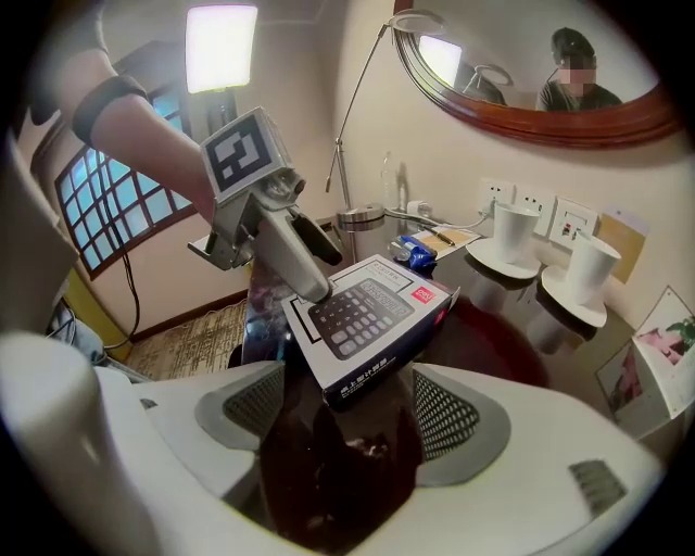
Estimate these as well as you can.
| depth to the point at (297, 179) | 158 mm |
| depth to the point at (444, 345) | 149 mm |
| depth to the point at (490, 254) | 254 mm |
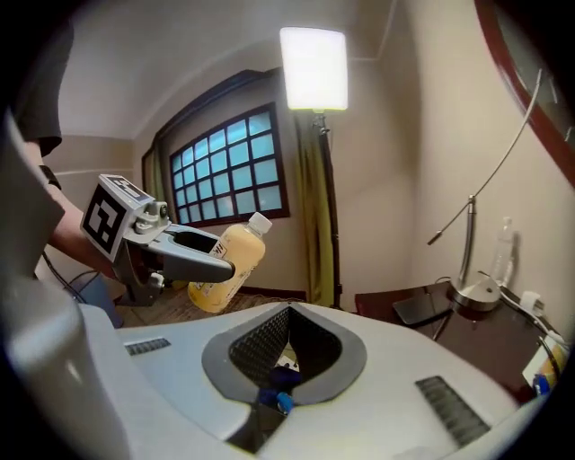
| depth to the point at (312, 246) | 1056 mm |
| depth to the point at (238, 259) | 150 mm |
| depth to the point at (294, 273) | 1343 mm |
